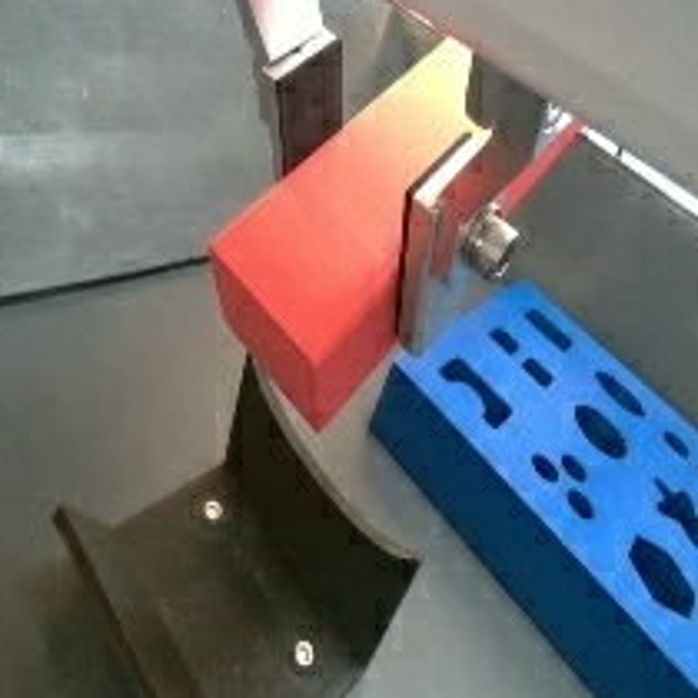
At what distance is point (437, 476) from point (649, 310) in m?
0.328

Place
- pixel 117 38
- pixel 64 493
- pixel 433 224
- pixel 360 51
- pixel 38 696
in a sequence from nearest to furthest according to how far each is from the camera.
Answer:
pixel 433 224 < pixel 38 696 < pixel 64 493 < pixel 117 38 < pixel 360 51

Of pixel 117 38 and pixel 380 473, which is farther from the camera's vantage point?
pixel 117 38

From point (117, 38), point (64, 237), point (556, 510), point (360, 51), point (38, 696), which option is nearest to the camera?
point (38, 696)

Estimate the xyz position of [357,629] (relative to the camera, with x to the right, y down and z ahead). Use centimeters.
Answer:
(0.4, 10.5, 25.6)

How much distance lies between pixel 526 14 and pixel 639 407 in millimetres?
442

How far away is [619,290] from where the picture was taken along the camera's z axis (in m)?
0.554

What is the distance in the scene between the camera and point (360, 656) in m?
0.259

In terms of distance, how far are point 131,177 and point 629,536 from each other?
39.7 centimetres

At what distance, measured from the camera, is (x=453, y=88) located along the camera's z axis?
0.163 metres

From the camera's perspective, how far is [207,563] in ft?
0.866

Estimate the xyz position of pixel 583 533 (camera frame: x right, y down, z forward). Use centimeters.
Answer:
(14.1, 8.4, 31.3)

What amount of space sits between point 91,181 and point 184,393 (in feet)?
0.465

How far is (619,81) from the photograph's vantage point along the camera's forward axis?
0.064 metres

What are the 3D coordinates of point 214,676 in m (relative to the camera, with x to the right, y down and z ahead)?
(-0.061, 0.111, 0.231)

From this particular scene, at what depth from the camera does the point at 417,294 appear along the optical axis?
0.126m

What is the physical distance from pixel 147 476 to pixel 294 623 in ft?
0.343

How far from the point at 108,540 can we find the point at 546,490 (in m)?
0.253

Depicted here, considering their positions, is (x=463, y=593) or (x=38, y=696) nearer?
(x=38, y=696)

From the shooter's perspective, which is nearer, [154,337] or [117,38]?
[154,337]

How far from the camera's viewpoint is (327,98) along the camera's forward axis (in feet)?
0.518

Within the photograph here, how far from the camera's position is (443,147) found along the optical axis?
0.149 m

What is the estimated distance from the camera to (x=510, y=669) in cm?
29.7
